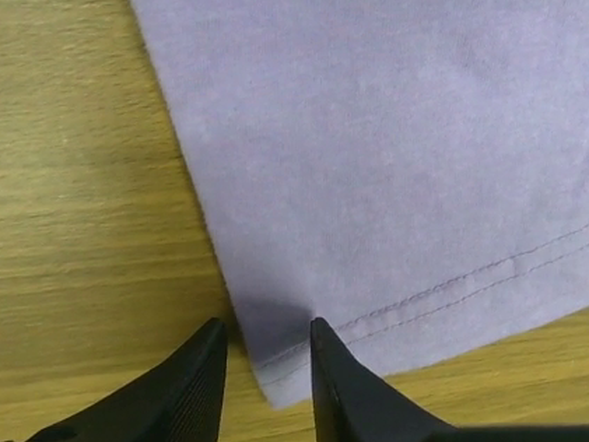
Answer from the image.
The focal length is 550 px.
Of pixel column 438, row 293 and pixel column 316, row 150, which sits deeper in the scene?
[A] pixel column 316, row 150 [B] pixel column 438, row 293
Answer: B
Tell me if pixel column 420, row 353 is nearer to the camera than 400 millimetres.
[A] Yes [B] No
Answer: A
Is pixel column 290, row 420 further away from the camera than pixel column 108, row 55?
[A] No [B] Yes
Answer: B
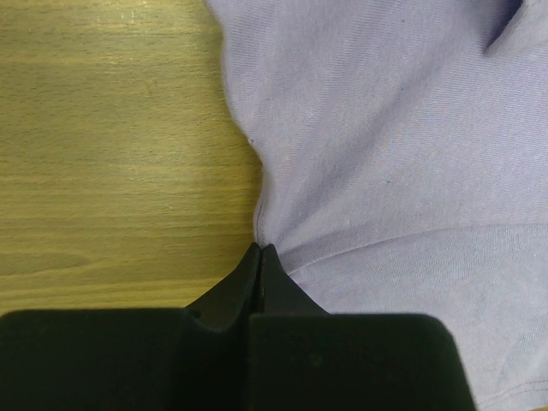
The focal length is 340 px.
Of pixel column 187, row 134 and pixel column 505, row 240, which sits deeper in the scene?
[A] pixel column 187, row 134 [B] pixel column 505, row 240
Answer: B
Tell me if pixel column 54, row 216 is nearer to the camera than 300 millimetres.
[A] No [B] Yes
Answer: B
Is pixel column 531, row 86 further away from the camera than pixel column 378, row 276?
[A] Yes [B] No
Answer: B
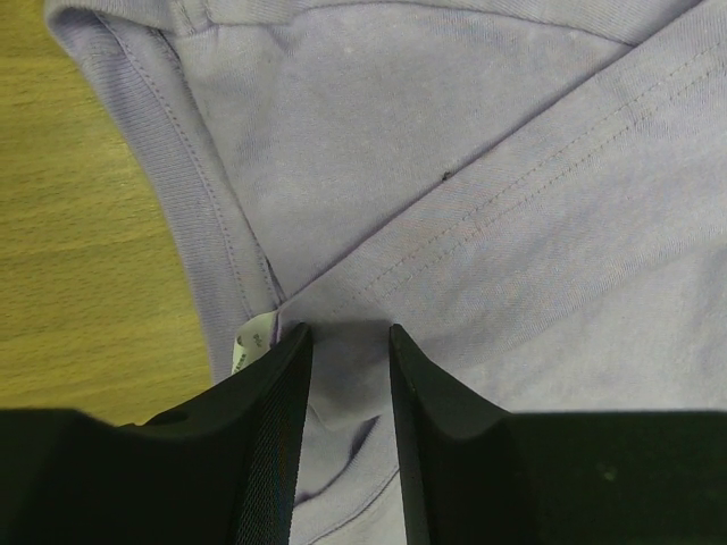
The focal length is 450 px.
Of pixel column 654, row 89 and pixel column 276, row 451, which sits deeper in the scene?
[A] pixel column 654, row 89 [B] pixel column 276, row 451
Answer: A
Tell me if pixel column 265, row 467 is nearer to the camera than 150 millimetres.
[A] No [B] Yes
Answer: B
